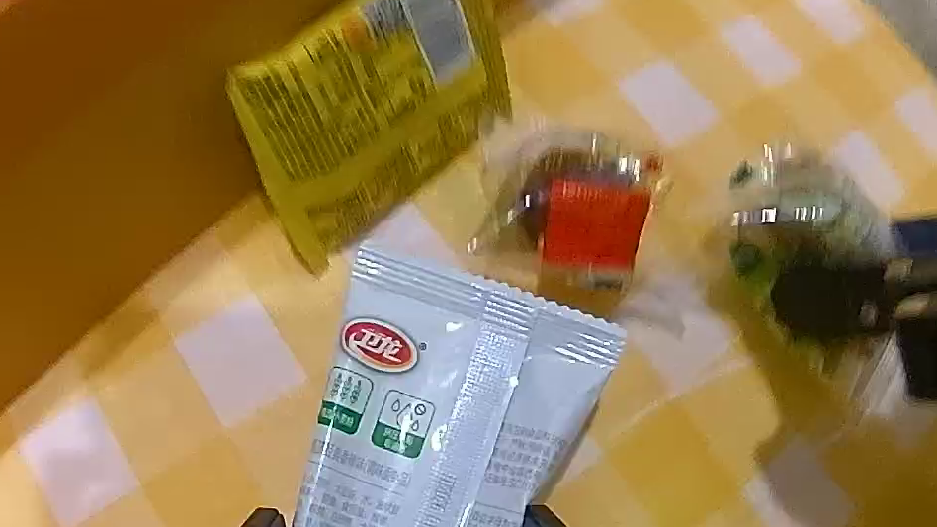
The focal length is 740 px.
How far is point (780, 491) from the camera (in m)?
0.200
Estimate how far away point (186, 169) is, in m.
0.187
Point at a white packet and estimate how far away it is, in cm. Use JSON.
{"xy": [430, 351], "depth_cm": 15.4}
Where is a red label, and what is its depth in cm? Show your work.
Position in the image: (369, 342)
Opposite edges: (343, 329), (415, 361)
Span in the image = √((415 − 343)² + (361 − 329)²) = 79 px
Real span ≈ 1.7 cm
Depth = focal length × real span / span in the image = 740 × 1.7 / 79 = 15.9 cm
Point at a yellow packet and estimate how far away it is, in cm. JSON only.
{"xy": [385, 87], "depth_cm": 19.4}
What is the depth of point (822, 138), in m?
0.241
